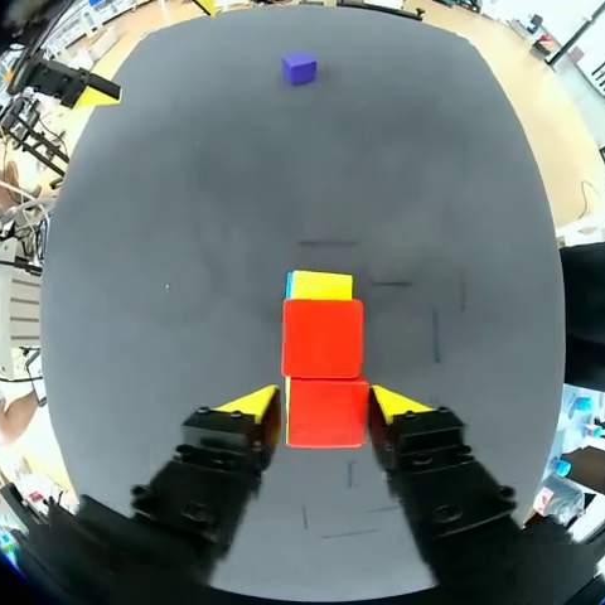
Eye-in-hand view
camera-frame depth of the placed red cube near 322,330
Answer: Approximately 9.9 centimetres.
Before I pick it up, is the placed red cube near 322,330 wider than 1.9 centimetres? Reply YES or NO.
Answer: YES
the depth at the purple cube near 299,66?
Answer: Its depth is about 21.2 centimetres.
